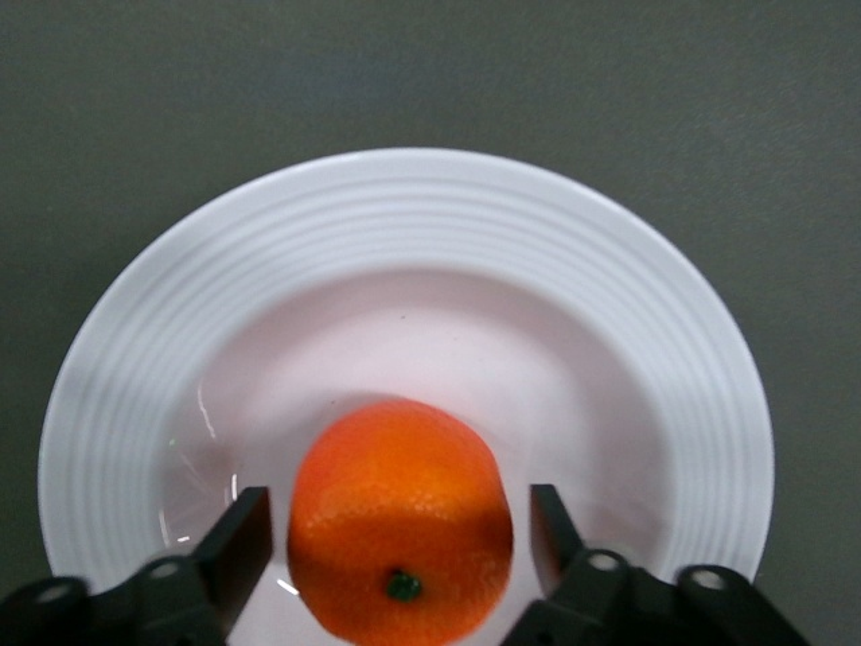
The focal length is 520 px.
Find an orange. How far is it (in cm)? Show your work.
Position in the image: (400, 520)
Edge pixels: (289, 522), (511, 522)
Span in the image = 511 - 289 = 222 px
Real span ~ 6.0 cm
Depth = focal length * real span / span in the image = 520 * 6.0 / 222 = 14.1 cm
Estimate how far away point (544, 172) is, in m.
0.139
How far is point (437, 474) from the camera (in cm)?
13.5
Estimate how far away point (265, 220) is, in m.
0.140
